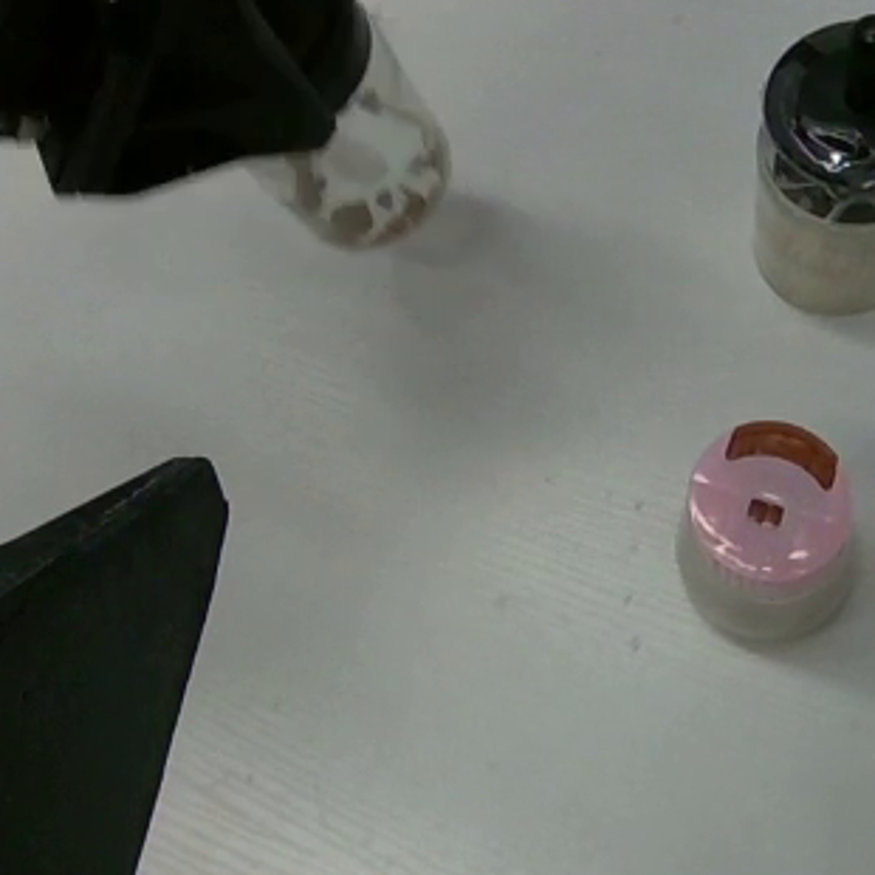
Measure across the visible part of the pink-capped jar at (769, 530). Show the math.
Real size: about 4.7 cm
Edges: (681, 530), (851, 530)
Size in pixels = 851 - 681 = 170 px
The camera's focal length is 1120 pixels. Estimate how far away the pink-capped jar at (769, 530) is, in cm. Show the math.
Depth = focal length * real size / size in pixels = 1120 * 4.7 / 170 = 31.0 cm
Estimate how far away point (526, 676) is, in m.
0.41
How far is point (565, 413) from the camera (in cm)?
43.9
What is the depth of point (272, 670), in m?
0.42
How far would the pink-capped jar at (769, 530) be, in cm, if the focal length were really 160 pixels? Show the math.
Depth = focal length * real size / size in pixels = 160 * 4.7 / 170 = 4.4 cm
